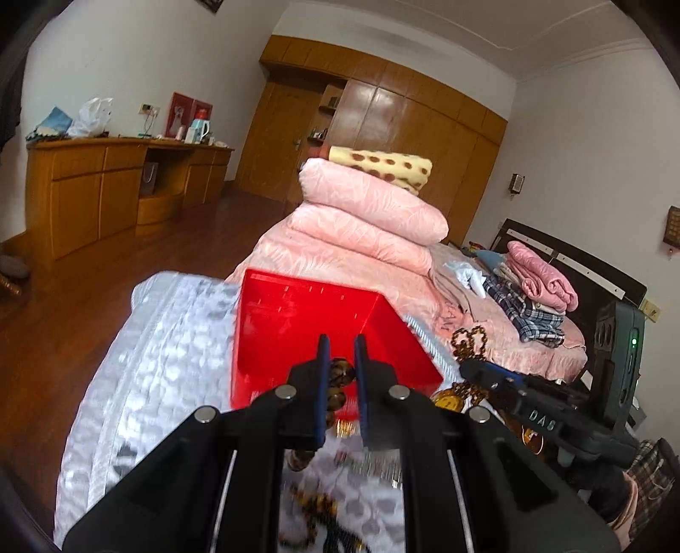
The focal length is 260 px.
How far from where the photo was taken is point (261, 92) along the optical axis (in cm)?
320.9

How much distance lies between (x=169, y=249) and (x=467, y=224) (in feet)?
11.77

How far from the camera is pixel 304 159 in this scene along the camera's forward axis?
3506 mm

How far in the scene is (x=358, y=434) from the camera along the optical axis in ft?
0.85

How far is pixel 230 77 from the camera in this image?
7.321 ft

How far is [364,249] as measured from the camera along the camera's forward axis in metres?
1.04

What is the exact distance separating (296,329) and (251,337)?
0.08 metres

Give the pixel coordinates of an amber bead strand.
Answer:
(468, 340)

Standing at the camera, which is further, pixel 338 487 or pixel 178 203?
pixel 178 203

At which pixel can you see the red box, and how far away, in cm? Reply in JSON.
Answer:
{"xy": [306, 323], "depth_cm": 42.5}

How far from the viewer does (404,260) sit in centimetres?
106.6

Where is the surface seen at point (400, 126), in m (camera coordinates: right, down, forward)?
(0.773, -2.014, 2.953)

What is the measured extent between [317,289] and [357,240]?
2.030ft

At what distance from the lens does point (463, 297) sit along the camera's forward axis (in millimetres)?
961

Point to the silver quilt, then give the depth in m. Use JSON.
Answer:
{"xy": [149, 361], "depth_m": 0.229}

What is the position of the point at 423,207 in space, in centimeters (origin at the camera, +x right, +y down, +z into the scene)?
(33.7, -29.6, 101.5)

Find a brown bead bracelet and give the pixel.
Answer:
(340, 374)

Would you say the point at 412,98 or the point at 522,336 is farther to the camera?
the point at 412,98

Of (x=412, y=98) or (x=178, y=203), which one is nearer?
(x=178, y=203)

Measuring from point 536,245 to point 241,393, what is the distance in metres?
2.62

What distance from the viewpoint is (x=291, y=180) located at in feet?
12.18
